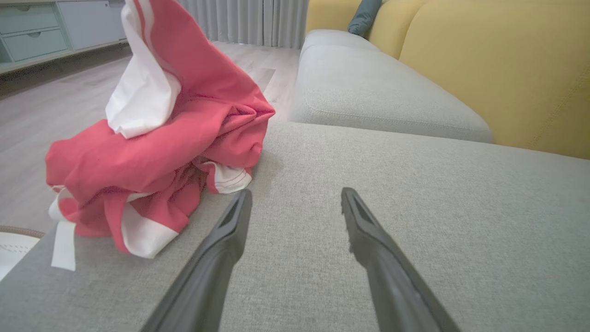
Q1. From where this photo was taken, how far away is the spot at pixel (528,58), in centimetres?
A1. 55.9

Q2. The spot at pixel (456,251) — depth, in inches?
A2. 8.1

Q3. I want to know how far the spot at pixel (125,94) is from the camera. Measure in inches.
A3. 8.0

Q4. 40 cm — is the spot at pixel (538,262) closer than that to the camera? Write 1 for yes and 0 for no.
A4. 1

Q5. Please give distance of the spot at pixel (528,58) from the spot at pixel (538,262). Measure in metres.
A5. 0.661

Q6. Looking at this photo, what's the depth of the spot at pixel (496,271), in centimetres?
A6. 19.1

